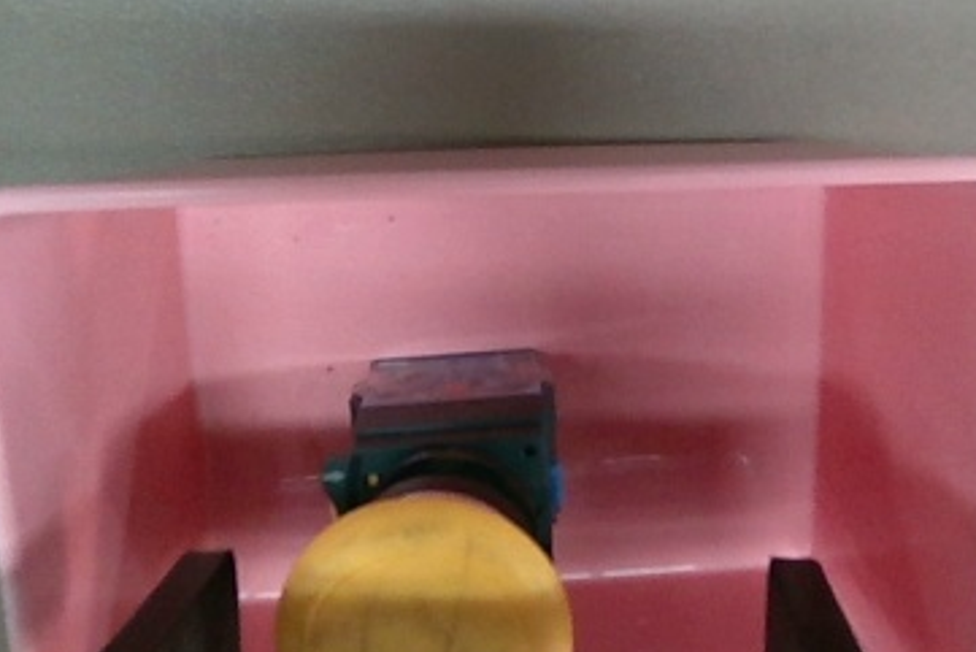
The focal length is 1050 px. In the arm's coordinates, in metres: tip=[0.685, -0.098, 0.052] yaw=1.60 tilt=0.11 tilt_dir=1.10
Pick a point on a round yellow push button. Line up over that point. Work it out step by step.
Round yellow push button: at (428, 637)
Going straight down, the gripper lands at: (511, 596)
Gap right in the picture ~ -0.012 m
Gap up in the picture ~ 0.012 m (as if seen from straight overhead; perspective puts the point's pixel below the landing spot)
Picture right, in the arm's axes = (cos(yaw), sin(yaw)) = (cos(1.60), sin(1.60)) = (-0.029, 1.000)
Picture up, in the arm's axes = (-sin(yaw), cos(yaw)) = (-1.000, -0.029)
Move = gap right * picture right + gap up * picture up = -0.012 * (-0.029, 1.000) + 0.012 * (-1.000, -0.029) = (-0.012, -0.012) m
New position = tip + move = (0.685, -0.098) + (-0.012, -0.012) = (0.673, -0.110) m
Length of the move = sqrt((-0.012)**2 + (-0.012)**2) = 0.017 m
Lined up to begin with (within 0.02 m)? 0.017 < 0.02, so yes
